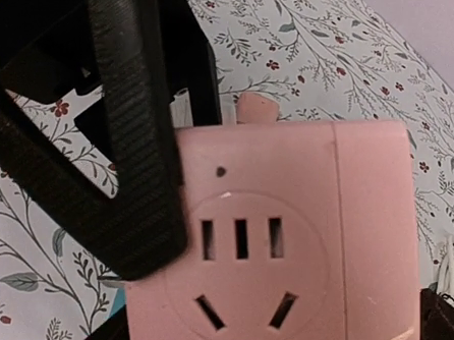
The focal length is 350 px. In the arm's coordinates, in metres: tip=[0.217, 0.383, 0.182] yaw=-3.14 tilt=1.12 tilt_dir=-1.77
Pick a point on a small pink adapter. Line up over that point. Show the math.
Small pink adapter: pixel (292, 287)
Where the gripper would land: (283, 314)
Offset right in the image ≈ -0.013 m, ignoring height (the point only appears right of the landing spot because of the viewpoint)
Offset up in the image ≈ -0.001 m
Image right, in the arm's axes = (cos(yaw), sin(yaw)) = (cos(-3.14), sin(-3.14)) = (-1.000, -0.002)
Image up, in the arm's axes = (-sin(yaw), cos(yaw)) = (0.002, -1.000)
Move = offset right × image right + offset up × image up = -0.013 × (-1.000, -0.002) + (-0.001) × (0.002, -1.000) = (0.013, 0.001) m
Target = tip + move = (0.217, 0.383) + (0.013, 0.001) = (0.230, 0.384) m
Distance to move = √(0.013² + 0.001²) = 0.013 m
Lined up already (within 0.02 m)? 0.013 < 0.02, so yes
